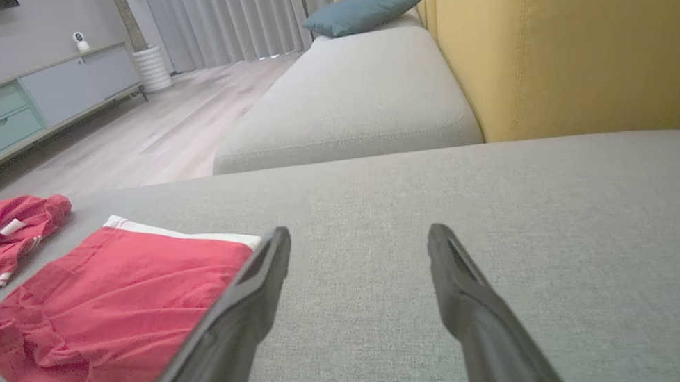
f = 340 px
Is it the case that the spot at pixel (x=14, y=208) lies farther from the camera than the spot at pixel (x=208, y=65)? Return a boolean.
false
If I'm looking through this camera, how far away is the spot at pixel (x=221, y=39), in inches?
The spot at pixel (x=221, y=39) sits 151.0 inches from the camera.
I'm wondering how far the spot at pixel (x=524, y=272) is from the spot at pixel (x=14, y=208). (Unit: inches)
The segment joining the spot at pixel (x=14, y=208) and the spot at pixel (x=524, y=272) has a length of 25.3 inches.
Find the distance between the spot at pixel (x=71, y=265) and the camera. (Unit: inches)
The picture puts the spot at pixel (x=71, y=265) at a depth of 10.9 inches.
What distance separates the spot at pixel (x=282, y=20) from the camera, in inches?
The camera is separated from the spot at pixel (x=282, y=20) by 143.5 inches.
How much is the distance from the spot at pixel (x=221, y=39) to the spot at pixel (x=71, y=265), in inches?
In the real scene, the spot at pixel (x=221, y=39) and the spot at pixel (x=71, y=265) are separated by 161.0 inches, point to point.
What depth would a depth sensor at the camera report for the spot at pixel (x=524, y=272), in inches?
In camera coordinates, the spot at pixel (x=524, y=272) has a depth of 10.0 inches.
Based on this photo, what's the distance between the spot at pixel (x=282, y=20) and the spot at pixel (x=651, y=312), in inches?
A straight line from the spot at pixel (x=282, y=20) to the spot at pixel (x=651, y=312) would be 156.8 inches long.
